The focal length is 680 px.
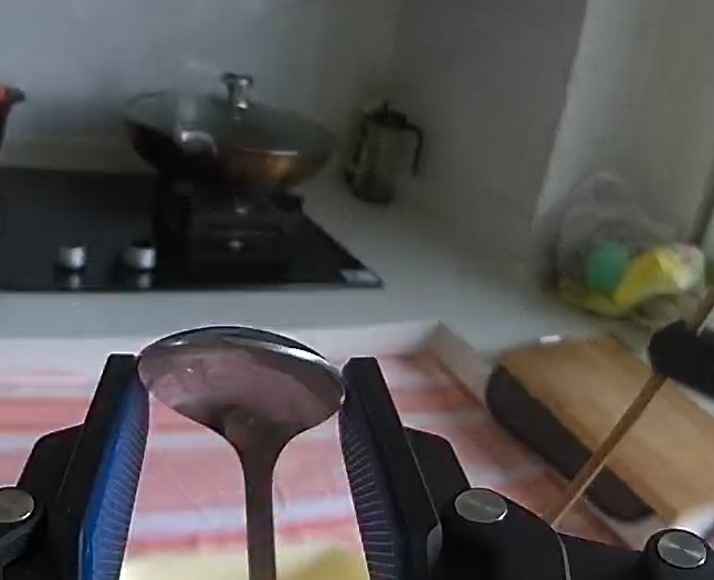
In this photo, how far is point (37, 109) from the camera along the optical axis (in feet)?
3.448

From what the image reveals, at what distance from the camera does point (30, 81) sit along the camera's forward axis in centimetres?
102.4

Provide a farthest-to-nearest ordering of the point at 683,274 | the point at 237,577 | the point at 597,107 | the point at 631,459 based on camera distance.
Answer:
the point at 597,107
the point at 683,274
the point at 631,459
the point at 237,577

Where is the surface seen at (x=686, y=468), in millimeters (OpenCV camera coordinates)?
(357, 197, 655)

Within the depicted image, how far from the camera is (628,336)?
963mm

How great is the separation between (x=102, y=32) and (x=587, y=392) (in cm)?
94.4

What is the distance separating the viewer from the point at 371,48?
52.07 inches

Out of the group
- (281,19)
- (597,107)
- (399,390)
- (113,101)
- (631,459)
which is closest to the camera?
(631,459)

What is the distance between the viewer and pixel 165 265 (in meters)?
0.853

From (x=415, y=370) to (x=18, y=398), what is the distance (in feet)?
1.583

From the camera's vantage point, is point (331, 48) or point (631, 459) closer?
point (631, 459)

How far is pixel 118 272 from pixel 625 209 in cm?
75.9

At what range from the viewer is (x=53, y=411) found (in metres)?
0.620

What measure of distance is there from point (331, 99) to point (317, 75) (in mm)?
60

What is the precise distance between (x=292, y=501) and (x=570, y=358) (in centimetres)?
41.3

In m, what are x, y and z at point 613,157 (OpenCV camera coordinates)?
(0.435, -0.206, 1.070)

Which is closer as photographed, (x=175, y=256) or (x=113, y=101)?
(x=175, y=256)

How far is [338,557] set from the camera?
40.7cm

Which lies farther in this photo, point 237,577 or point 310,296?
point 310,296

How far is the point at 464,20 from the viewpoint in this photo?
1.159 meters

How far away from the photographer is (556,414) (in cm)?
73.1

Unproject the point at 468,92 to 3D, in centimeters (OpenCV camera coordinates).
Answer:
(20.4, -34.4, 116.8)

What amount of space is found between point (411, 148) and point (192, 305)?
2.114ft
